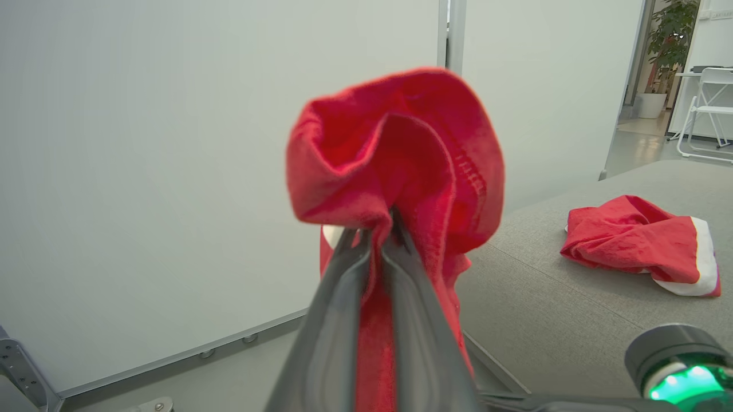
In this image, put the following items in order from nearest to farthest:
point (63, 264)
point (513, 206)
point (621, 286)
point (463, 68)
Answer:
1. point (621, 286)
2. point (63, 264)
3. point (463, 68)
4. point (513, 206)

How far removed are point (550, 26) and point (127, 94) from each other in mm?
1021

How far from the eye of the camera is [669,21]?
3.129 metres

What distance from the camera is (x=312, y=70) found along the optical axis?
1.738 ft

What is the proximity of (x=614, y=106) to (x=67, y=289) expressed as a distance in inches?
67.03

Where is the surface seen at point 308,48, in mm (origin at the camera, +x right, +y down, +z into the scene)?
(-107, -276, 513)

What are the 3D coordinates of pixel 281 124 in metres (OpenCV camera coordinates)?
(-0.164, -0.142, 0.537)

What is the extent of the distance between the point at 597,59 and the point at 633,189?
561 mm

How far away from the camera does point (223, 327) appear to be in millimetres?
613

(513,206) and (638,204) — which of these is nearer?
(638,204)

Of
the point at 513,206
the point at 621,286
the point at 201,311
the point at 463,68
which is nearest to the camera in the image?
the point at 621,286

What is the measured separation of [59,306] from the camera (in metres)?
0.451

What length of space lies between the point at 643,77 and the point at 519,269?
4905 mm

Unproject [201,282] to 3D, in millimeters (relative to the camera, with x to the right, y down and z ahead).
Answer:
(-334, 169, 560)

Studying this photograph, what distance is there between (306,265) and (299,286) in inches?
2.17

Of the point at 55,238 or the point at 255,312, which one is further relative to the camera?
the point at 255,312

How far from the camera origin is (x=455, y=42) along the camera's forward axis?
670 millimetres

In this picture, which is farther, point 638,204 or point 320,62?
point 320,62

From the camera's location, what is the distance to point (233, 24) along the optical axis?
17.46 inches

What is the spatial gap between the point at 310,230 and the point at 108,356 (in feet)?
1.497

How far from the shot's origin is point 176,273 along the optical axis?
532mm

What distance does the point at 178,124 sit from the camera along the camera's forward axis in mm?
457

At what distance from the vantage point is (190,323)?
575mm
